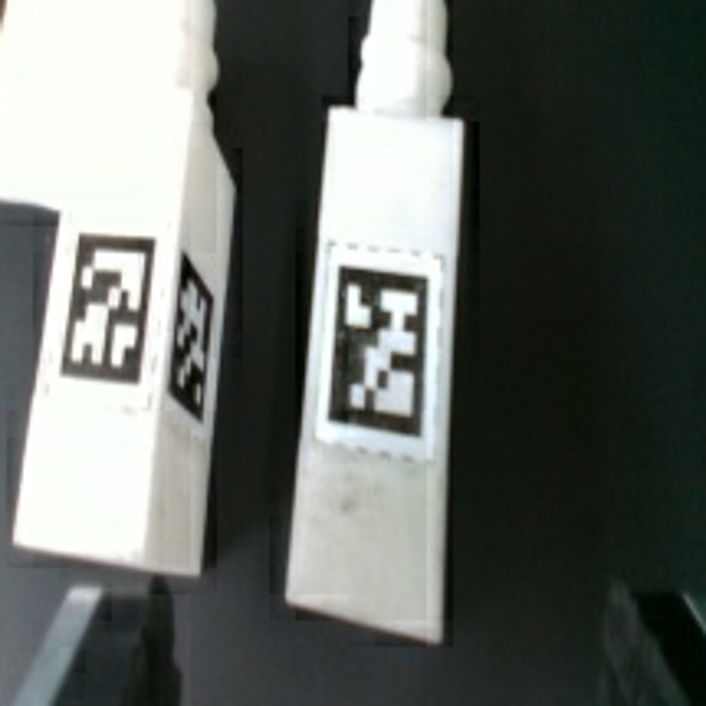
Question: The surface at (454,398) and the surface at (576,155): distance? (Unit: millimeters) Just the number.
Answer: 52

Question: What is the Euclidean distance between the surface at (1,349) and the surface at (582,326)? (Unit: millimeters) Just the number.
Answer: 165

Question: Say how much deeper the surface at (41,215) sits than the surface at (454,398). (Unit: millimeters) Just the number.
Answer: 23

Question: How far is the surface at (77,54) away from the surface at (418,70)? (Unit: millimeters) Just the number.
Answer: 114

Question: Estimate the distance between the camera and the surface at (77,54). (Unit: millimeters) Just the number.
Answer: 168

